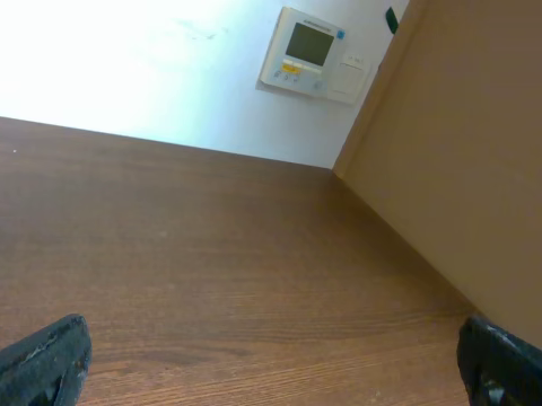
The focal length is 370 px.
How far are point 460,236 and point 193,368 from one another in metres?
0.452

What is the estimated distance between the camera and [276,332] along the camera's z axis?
1.131 feet

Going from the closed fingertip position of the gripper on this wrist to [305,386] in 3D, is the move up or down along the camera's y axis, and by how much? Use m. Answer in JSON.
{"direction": "down", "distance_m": 0.118}

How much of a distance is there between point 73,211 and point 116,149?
17.8 cm

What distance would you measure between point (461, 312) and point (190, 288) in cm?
36.9

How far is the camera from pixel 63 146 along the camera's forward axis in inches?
19.63

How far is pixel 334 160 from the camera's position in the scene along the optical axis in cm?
81.4

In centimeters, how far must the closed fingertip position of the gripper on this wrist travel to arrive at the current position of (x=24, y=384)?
5.4

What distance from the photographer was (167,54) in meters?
0.552

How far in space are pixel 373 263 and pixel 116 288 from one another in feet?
1.137

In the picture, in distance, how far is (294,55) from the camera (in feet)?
2.063

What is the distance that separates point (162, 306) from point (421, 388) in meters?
0.257

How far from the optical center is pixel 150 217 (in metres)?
0.431

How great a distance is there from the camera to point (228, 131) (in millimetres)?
667

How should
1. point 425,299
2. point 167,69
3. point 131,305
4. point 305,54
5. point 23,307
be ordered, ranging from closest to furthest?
point 23,307, point 131,305, point 425,299, point 167,69, point 305,54

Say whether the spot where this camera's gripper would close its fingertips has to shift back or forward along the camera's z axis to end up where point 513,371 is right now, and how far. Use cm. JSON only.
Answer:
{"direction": "back", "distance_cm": 2.1}

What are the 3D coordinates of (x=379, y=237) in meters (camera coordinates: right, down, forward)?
(0.180, 0.057, 0.607)

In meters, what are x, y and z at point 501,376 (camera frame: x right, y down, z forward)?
(0.049, 0.037, 0.077)

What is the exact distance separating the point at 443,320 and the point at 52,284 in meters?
0.437

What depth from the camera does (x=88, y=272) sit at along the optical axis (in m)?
0.325

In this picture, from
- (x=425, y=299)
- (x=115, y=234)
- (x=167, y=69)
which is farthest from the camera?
(x=167, y=69)

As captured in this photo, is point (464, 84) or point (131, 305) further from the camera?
point (464, 84)

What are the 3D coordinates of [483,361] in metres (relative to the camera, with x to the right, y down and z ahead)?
(0.049, 0.036, 0.084)

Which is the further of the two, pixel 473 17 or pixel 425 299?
pixel 473 17

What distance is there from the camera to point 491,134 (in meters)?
0.531

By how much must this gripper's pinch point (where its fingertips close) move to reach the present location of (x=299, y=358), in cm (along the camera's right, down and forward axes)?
(2.6, 10.5, 23.3)

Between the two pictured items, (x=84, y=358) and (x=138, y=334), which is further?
(x=138, y=334)
